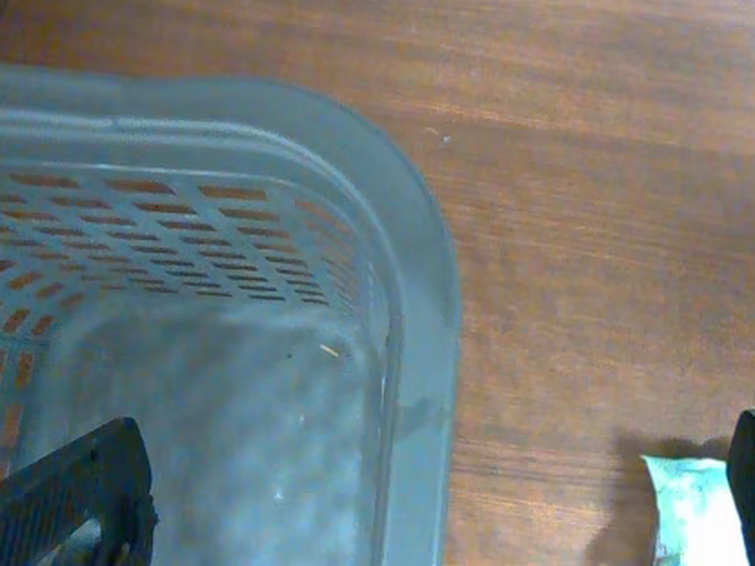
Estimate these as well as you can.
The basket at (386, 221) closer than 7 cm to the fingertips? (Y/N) N
